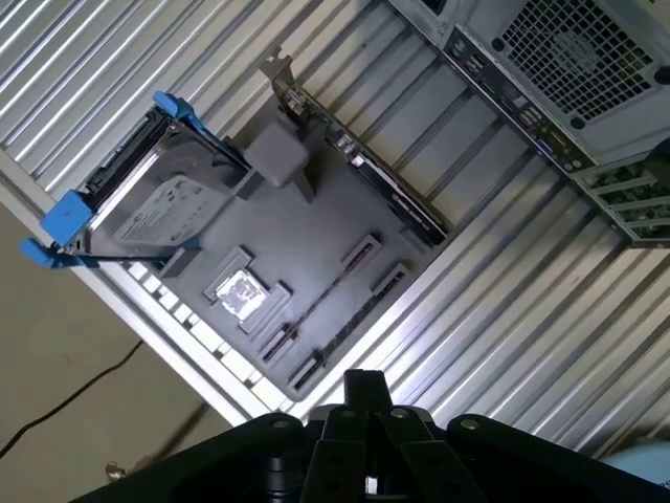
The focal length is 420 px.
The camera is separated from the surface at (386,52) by 37.4 cm.
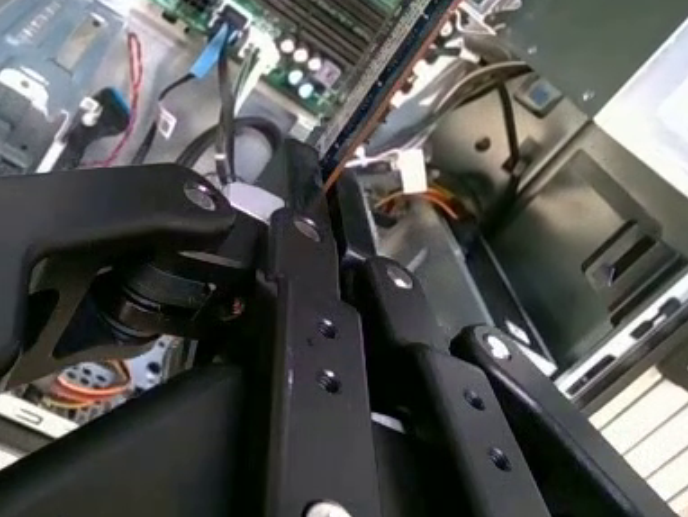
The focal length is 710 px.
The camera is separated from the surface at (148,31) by 37.6 cm.
